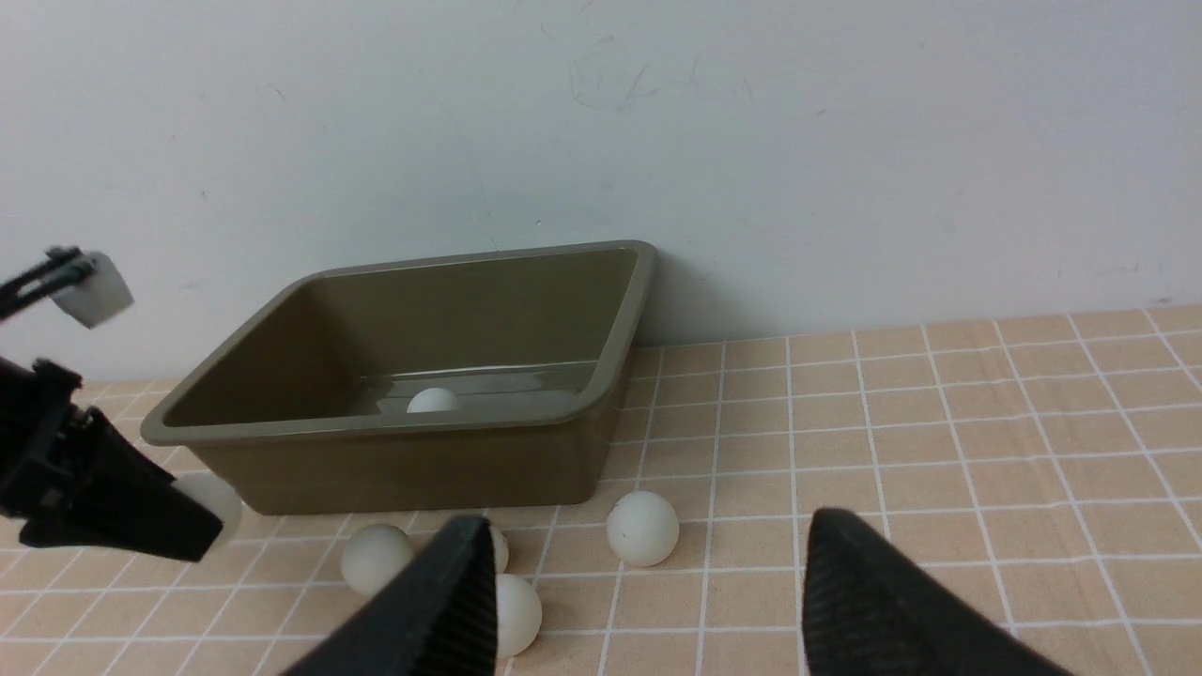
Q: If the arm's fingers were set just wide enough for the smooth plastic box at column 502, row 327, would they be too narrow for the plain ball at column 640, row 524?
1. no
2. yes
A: 1
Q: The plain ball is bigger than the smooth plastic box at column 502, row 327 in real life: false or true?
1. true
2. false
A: 2
